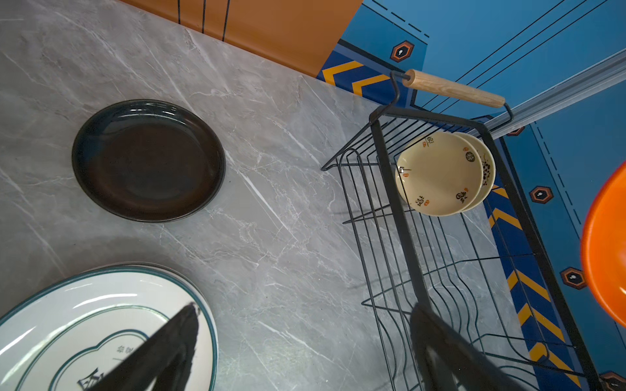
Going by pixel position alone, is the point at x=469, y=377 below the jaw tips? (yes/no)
Yes.

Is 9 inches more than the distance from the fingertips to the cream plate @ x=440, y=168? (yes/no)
no

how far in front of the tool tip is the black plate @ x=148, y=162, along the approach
The along-axis distance from the fingertips to the black plate @ x=148, y=162 works out to 8.0 inches.

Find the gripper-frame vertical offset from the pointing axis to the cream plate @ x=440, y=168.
In gripper coordinates, the vertical correction needed to align with the cream plate @ x=440, y=168 is 2.7 inches down.

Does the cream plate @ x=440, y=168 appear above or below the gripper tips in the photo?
In the photo, the cream plate @ x=440, y=168 is above the gripper tips.

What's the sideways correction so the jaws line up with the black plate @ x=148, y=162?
The arm's lateral step to align the jaws with the black plate @ x=148, y=162 is 7.6 inches to the left.

